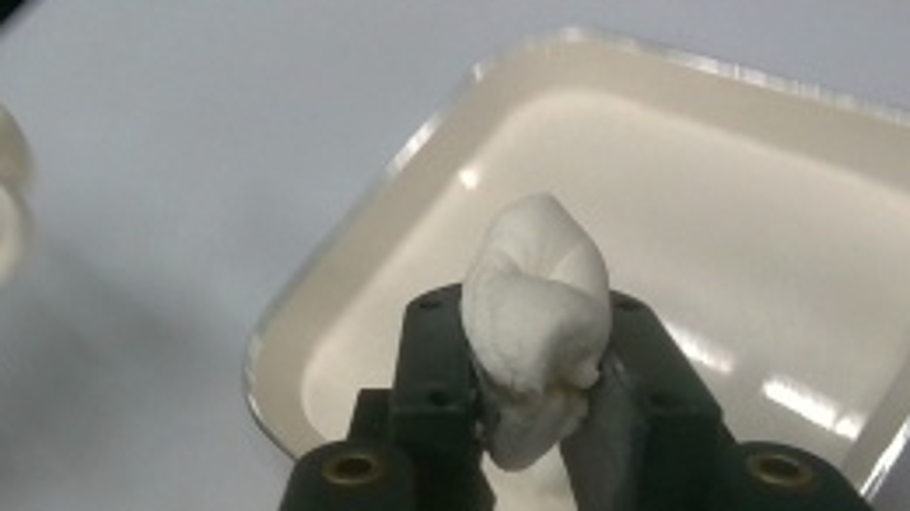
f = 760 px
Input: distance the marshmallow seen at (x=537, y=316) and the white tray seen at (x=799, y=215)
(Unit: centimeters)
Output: 13.3cm
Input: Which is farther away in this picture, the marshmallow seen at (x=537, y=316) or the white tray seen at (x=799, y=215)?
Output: the white tray
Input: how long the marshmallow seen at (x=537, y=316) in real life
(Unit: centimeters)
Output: 3.4cm
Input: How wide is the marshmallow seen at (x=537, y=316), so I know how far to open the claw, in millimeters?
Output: 17mm
